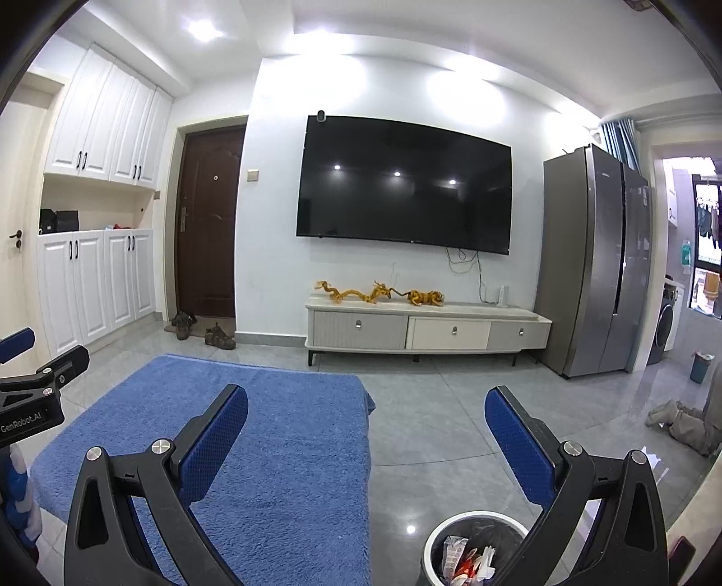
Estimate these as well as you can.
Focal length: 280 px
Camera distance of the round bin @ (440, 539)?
1.4 feet
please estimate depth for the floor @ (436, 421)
4.1 feet
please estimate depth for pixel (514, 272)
6.7 feet
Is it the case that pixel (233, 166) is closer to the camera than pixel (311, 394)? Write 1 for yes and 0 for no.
0
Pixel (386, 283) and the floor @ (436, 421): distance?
3.4 feet
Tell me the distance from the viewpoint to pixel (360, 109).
5.5 feet
